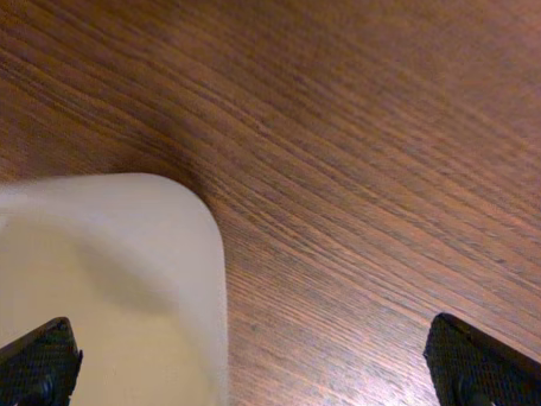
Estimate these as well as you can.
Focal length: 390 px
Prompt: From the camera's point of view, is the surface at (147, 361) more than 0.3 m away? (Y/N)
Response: N

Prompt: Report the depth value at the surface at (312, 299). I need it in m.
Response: The distance from the camera to the surface at (312, 299) is 0.151 m.

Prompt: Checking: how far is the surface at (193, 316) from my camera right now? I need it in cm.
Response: The camera is separated from the surface at (193, 316) by 15.0 cm.

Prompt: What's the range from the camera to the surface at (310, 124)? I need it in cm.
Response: From the lens, the surface at (310, 124) is about 13.8 cm away.

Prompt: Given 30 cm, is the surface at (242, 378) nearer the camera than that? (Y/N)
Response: Y

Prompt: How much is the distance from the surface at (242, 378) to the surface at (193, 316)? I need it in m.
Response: The 3D distance between the surface at (242, 378) and the surface at (193, 316) comes to 0.034 m.

